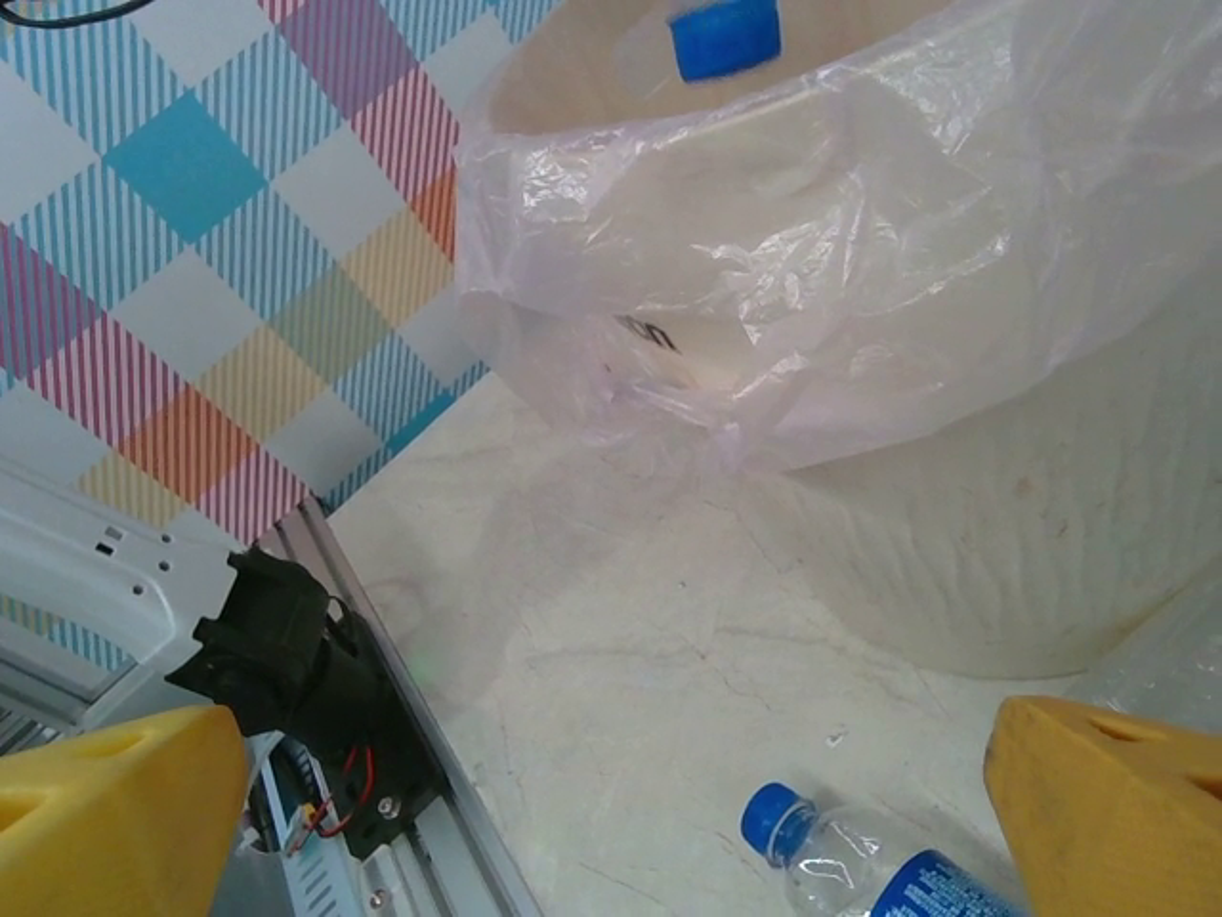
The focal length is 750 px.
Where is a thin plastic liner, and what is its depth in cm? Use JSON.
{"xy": [799, 262], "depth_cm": 16.5}
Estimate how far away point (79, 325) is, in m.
0.607
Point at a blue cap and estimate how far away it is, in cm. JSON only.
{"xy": [778, 820], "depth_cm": 31.4}
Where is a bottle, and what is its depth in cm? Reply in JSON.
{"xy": [850, 860], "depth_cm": 27.9}
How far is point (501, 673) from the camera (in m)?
0.491
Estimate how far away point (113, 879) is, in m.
0.070
